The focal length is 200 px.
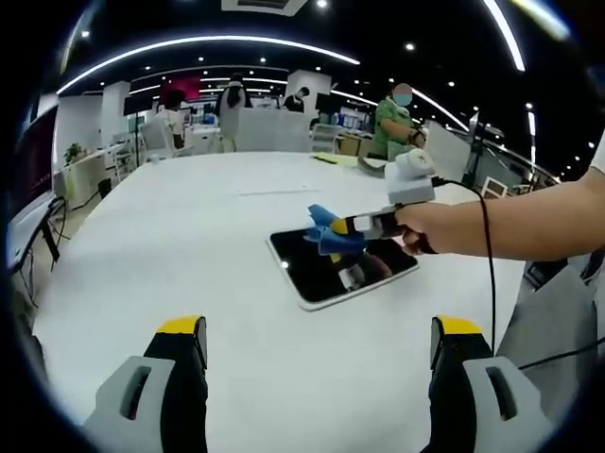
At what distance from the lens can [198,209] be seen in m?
0.390

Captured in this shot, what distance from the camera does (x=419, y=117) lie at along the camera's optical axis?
15.752ft

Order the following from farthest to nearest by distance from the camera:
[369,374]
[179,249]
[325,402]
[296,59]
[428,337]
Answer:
[296,59]
[179,249]
[428,337]
[369,374]
[325,402]

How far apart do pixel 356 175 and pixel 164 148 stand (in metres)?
1.656

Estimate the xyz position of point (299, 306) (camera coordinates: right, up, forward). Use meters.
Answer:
(-0.017, -0.091, 0.229)

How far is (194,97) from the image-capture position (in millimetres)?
1820

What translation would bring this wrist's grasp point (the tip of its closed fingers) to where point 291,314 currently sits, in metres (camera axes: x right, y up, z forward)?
(-0.023, -0.047, 0.093)

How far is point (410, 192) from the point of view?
24.2cm

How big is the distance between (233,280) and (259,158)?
76.6cm

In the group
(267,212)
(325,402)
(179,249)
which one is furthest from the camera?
(267,212)

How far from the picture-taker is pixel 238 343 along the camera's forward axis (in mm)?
172

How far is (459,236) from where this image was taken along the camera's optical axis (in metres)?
0.190

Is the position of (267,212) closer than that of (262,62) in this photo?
Yes

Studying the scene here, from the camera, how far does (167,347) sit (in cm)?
6.2

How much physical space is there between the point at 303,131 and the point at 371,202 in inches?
31.25

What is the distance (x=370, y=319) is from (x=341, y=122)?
605.5 cm

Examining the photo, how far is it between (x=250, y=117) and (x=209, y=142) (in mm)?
1565

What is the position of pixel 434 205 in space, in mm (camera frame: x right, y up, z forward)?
(156, 33, 223)

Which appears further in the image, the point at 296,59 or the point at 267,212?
the point at 296,59

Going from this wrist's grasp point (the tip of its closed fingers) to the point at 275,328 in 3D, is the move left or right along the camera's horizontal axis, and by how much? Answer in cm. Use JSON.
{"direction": "left", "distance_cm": 3.9}

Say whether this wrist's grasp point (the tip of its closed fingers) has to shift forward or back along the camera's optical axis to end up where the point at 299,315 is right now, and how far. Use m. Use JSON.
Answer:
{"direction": "forward", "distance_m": 0.093}

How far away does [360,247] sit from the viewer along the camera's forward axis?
0.335m

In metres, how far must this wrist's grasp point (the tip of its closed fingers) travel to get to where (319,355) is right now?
0.093

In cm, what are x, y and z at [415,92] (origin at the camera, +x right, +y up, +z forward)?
(277.9, 377.2, 395.9)

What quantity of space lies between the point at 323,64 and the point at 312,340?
19.682 ft

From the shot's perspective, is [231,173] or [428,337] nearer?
[428,337]

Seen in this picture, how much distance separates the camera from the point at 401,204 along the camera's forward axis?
26.1cm
